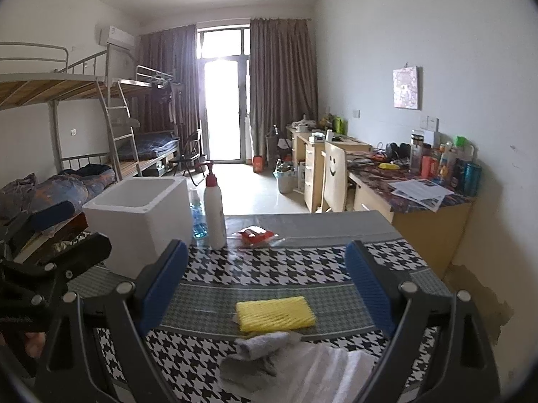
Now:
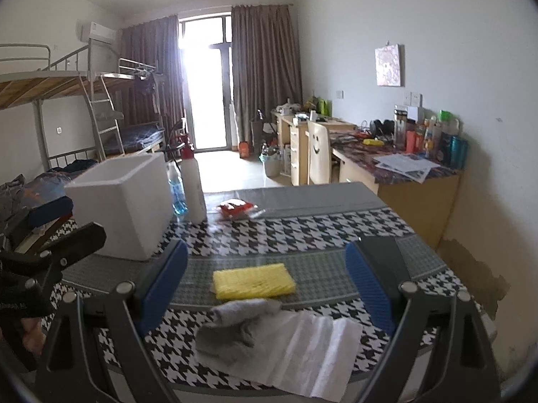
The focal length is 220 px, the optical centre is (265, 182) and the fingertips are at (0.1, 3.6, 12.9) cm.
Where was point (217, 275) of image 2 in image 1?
[241, 307]
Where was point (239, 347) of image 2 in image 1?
[262, 376]
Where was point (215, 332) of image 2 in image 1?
[240, 363]
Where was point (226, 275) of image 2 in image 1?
[249, 307]
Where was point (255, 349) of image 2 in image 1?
[277, 378]
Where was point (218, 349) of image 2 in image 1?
[242, 378]
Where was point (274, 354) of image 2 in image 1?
[293, 382]
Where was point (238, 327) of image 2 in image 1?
[261, 358]
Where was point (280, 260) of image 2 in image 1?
[300, 292]
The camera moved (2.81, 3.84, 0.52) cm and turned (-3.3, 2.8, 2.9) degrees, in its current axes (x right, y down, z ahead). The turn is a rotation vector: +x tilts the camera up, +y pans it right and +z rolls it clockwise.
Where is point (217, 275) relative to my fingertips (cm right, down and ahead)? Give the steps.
In image 1: (241, 307)
Lens distortion: too large to triangulate
Depth ≈ 30.5 cm
Right of the camera ≈ -7.3 cm
Down from the camera ≈ 14.0 cm
Offset = (right, down, depth) − fingertips = (-7.3, 14.0, 30.5) − (0.1, 3.6, 12.9) = (-7.4, 10.4, 17.6) cm
Would closing now pinch that exact spot? no
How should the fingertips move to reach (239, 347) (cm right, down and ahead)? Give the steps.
In image 1: (262, 376)
Lens distortion: too large to triangulate
Depth ≈ 19.5 cm
Right of the camera ≈ -3.0 cm
Down from the camera ≈ 18.5 cm
Offset = (right, down, depth) − fingertips = (-3.0, 18.5, 19.5) − (0.1, 3.6, 12.9) = (-3.1, 14.9, 6.6) cm
Would closing now pinch that exact spot? no
